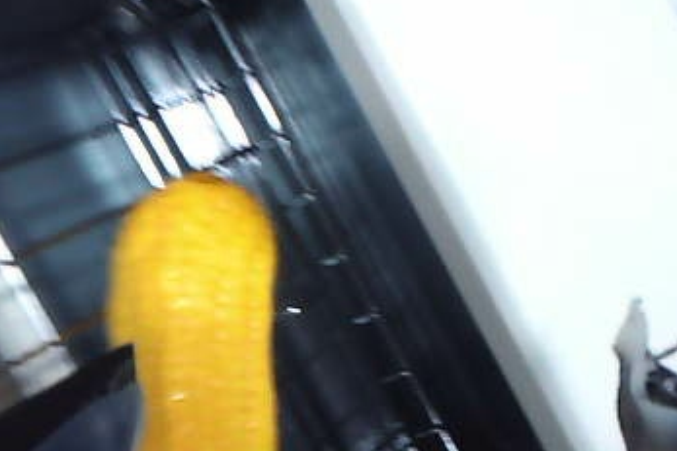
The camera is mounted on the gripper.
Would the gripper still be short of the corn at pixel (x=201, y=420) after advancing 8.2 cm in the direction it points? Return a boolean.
false
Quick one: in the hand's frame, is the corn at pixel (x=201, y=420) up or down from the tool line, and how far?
You'd move 0.049 m down.
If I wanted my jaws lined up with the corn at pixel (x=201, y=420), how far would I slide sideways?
0.043 m to the left or so.
